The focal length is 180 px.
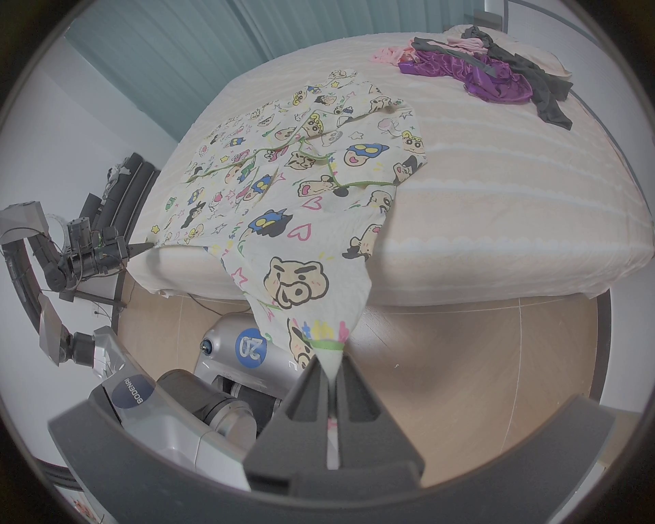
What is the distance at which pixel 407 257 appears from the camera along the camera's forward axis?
0.608 feet

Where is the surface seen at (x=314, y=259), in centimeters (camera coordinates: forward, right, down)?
(12.3, -0.9, -0.2)

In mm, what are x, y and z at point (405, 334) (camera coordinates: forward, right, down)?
(511, 250, 230)

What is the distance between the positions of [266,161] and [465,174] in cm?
29.7

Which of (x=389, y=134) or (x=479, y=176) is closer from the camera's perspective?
(x=479, y=176)

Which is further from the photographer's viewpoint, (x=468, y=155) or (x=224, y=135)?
(x=224, y=135)

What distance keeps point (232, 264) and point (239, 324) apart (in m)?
0.347

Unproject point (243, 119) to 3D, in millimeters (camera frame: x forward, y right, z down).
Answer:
(399, -246, -417)

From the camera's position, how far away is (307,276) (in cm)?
11.2

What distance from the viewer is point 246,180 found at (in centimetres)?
24.8

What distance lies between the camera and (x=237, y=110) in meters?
0.465

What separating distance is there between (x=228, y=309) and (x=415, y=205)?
0.834 m

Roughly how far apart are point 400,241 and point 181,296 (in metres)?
1.179

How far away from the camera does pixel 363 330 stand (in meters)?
0.557

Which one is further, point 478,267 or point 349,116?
point 349,116

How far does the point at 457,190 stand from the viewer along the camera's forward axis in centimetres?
17.5

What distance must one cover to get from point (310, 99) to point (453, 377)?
855 mm

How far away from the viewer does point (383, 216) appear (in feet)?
0.495

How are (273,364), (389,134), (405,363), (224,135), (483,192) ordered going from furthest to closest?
(405,363), (224,135), (273,364), (389,134), (483,192)

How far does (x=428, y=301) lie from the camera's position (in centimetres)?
24.0

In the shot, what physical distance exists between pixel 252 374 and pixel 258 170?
422 mm

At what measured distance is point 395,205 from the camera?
194 millimetres

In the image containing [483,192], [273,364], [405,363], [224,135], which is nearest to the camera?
[483,192]
